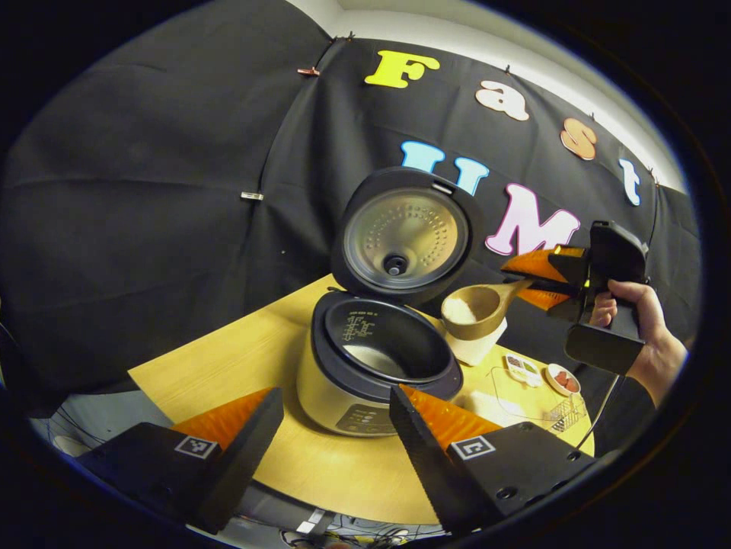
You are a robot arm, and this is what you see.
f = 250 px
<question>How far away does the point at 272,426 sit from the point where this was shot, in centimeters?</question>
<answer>Approximately 10.7 cm.</answer>
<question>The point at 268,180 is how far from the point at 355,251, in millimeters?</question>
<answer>The distance is about 688 mm.</answer>
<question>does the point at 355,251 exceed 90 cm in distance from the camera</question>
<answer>No</answer>
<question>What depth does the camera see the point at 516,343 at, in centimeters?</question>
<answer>It's roughly 82.8 cm from the lens.</answer>
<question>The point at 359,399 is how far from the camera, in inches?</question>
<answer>Roughly 8.7 in from the viewpoint.</answer>
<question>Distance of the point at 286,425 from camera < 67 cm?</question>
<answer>Yes</answer>
